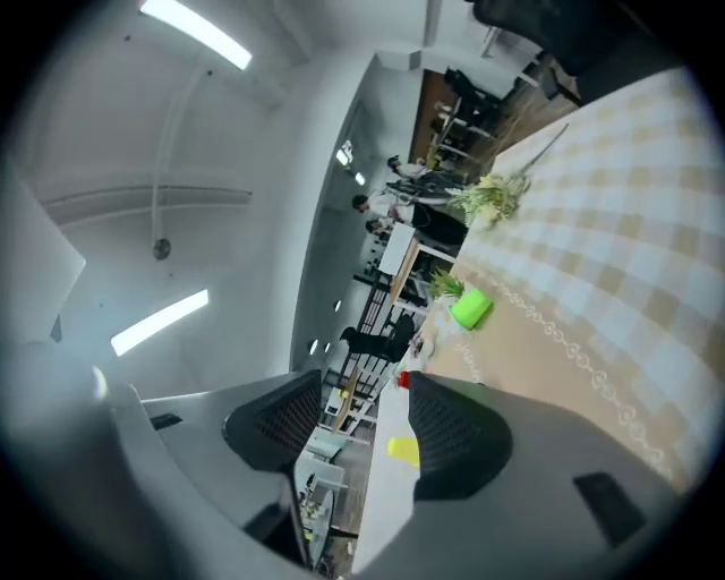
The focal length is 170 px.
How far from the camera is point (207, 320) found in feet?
8.33

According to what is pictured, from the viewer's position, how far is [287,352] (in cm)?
346.7

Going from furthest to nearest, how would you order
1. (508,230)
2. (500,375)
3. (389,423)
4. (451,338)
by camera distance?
1. (389,423)
2. (451,338)
3. (508,230)
4. (500,375)

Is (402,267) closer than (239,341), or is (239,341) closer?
(402,267)

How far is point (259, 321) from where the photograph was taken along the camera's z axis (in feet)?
10.80

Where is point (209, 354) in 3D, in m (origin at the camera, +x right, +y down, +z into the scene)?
(-3.212, 1.354, 2.721)

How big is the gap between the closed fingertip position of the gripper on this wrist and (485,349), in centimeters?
32.0

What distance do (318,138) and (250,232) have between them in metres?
1.89

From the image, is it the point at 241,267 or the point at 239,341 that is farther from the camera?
the point at 239,341

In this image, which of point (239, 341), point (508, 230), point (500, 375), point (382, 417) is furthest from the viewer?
point (239, 341)

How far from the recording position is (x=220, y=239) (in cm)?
229.3

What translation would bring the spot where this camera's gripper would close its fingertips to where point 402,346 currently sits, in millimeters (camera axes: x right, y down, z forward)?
(460, 609, 1796)

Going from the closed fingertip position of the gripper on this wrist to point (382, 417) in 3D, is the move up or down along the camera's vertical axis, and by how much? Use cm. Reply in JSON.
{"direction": "down", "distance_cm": 55.2}

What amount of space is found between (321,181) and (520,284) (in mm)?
2577

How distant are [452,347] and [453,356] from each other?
1.09 inches

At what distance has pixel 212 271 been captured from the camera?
236.3 centimetres

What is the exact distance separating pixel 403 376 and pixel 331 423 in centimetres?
612.1

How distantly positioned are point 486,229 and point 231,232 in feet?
11.66

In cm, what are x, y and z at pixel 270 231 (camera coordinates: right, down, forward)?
(-155.2, -95.3, 256.9)

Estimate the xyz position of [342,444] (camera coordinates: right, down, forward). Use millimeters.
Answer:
(-643, 4796, 4185)

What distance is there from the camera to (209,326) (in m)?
2.60

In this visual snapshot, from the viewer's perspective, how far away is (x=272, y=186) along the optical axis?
229.6 cm

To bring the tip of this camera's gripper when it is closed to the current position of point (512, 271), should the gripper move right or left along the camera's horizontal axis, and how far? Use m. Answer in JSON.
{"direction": "right", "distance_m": 0.307}

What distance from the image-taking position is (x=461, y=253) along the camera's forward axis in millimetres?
554

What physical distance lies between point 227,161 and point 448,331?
315.2 cm

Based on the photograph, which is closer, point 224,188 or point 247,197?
point 224,188

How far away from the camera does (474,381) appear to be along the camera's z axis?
0.28 metres
